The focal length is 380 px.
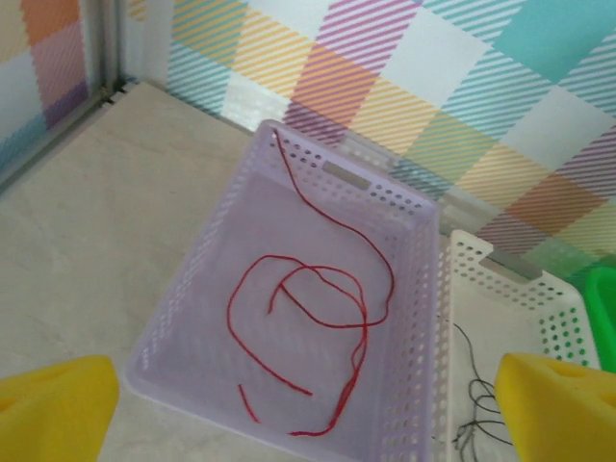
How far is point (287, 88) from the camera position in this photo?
504 millimetres

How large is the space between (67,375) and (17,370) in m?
0.31

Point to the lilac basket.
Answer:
[187, 289]

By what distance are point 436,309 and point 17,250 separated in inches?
16.54

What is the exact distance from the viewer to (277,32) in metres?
0.45

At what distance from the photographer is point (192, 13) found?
1.519 ft

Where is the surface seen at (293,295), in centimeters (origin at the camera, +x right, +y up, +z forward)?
(-1.1, -7.2, 43.8)

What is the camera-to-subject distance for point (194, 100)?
55.7 centimetres

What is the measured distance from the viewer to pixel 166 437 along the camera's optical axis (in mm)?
321

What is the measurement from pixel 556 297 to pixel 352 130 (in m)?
0.36

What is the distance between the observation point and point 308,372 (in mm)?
395

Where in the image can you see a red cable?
[229,308]

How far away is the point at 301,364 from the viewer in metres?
0.40

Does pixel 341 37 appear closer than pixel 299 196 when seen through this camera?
Yes

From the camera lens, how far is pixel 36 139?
18.70 inches

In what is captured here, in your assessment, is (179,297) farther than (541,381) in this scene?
Yes

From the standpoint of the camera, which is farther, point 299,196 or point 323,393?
point 299,196

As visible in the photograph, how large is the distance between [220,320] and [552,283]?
0.44m

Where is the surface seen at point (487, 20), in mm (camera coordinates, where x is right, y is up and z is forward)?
(191, 219, 387)
